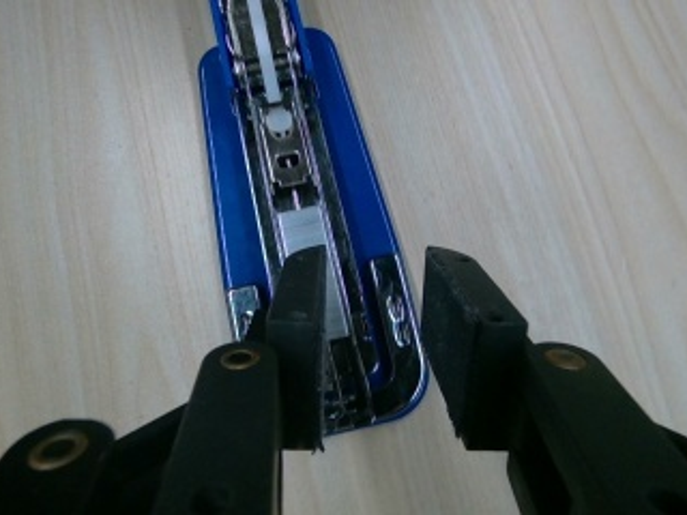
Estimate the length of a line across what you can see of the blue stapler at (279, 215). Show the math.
Real span ~ 5.4 cm
Edge pixels: (216, 229), (380, 193)
Span in the image = sqrt((380 - 216)**2 + (229 - 193)**2) = 168 px
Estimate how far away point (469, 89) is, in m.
0.169
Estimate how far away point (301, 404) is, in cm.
7.4
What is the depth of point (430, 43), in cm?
17.2
